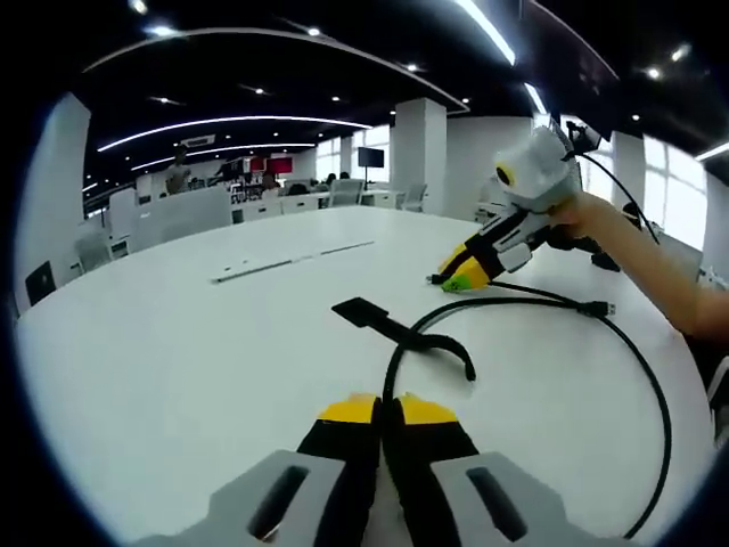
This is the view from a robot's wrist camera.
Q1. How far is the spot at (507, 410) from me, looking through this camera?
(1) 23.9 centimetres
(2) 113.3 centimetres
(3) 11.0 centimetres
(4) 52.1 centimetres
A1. (3) 11.0 centimetres

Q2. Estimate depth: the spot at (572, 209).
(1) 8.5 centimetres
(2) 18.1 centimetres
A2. (2) 18.1 centimetres

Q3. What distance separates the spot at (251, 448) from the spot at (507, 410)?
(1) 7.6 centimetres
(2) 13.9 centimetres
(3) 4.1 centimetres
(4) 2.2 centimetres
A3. (2) 13.9 centimetres

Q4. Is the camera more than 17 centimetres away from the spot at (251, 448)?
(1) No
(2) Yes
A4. (1) No

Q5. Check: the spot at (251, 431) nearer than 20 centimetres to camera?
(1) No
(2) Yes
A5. (2) Yes

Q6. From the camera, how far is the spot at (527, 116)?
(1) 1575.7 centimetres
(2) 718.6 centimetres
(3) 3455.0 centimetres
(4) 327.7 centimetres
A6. (4) 327.7 centimetres

